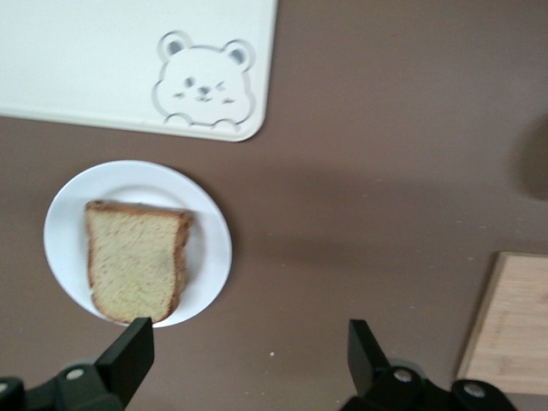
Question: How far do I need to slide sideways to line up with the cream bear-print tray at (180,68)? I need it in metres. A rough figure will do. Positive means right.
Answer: -0.10

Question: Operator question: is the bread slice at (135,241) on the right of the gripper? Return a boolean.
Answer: False

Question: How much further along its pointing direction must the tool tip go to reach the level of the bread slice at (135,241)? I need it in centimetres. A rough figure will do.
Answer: 21

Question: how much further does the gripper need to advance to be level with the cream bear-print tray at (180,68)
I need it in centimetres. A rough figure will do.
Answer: 24

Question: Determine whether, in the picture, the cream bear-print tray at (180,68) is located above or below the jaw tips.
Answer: Above

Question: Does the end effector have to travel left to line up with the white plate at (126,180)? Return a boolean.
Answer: True

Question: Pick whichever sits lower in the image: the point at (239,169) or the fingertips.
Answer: The fingertips

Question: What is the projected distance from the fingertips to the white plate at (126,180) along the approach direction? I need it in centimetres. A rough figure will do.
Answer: 24

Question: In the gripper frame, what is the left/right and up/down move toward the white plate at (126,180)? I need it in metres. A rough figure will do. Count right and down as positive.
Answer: (-0.17, -0.06)

